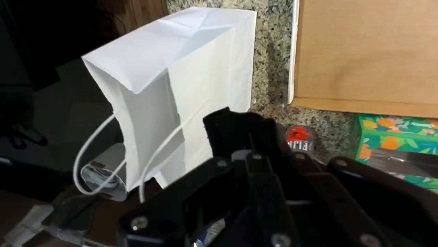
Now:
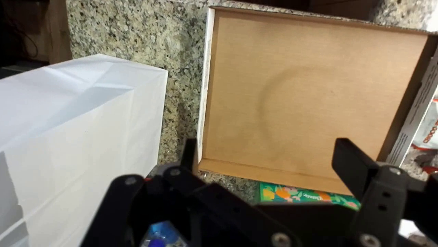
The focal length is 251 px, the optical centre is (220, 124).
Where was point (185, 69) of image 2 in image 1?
[273, 7]
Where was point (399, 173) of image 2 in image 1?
on the gripper
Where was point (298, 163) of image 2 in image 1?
[403, 91]
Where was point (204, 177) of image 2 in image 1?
[296, 116]
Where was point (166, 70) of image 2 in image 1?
[254, 11]
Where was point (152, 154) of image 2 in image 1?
[246, 97]
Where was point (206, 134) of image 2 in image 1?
[297, 72]
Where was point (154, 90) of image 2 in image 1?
[247, 31]
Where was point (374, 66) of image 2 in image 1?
out of view
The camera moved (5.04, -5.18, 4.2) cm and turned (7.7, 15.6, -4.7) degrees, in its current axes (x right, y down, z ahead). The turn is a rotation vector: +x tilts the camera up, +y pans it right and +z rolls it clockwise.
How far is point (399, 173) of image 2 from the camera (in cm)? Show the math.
In image 1: it moves with the camera, so can't triangulate
Estimated depth ≈ 11.4 cm
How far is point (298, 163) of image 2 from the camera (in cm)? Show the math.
In image 1: (403, 91)
Lens distortion: small
Corrected for the turn = (403, 91) rotated by (-7.7, -15.6, 4.7) degrees = (314, 138)
Parallax in y = 138 − 163 = -25 px
Pixels from centre = 138 − 124 = 14 px
Depth = (focal length × move down − pixels from centre × move ahead) ÷ parallax = (251 × (-5.18) − 14 × 4.2) ÷ (-25) = (-1300.18 − 58.8) ÷ (-25) = -1358.98 ÷ (-25) = 54.4 cm
